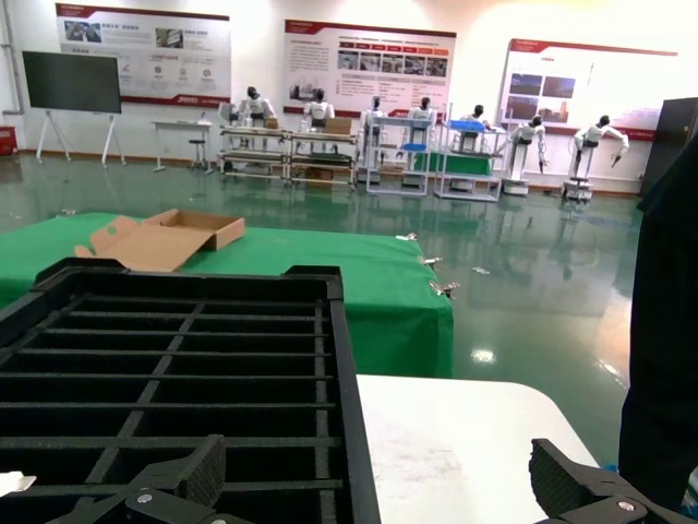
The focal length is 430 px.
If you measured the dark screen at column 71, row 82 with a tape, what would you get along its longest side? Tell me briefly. Estimated 4.7ft.
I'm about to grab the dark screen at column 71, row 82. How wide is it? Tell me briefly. I'd estimate 2.7ft.
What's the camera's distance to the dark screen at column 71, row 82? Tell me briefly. It's 22.1ft away.
